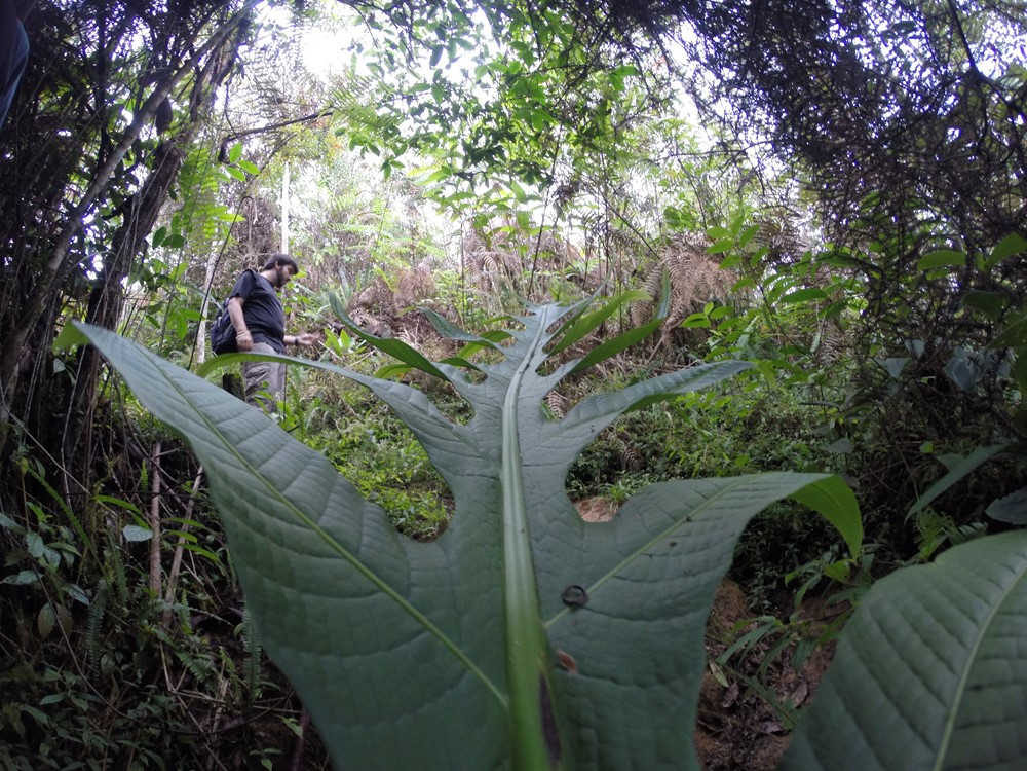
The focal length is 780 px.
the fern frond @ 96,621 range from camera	254.5 centimetres.
